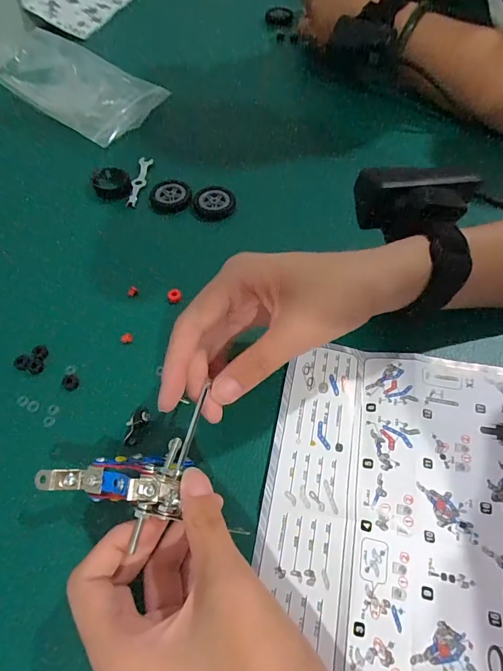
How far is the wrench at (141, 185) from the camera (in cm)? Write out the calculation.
Opposite edges: (147, 158), (129, 207)
Real size across the view ≈ 4.9 cm
Size in the image = sqrt((147 - 129)^2 + (207 - 158)^2) = 52 px
Focal length ≈ 380 px
Depth = focal length * real size / size in the image = 380 * 4.9 / 52 = 35.8 cm
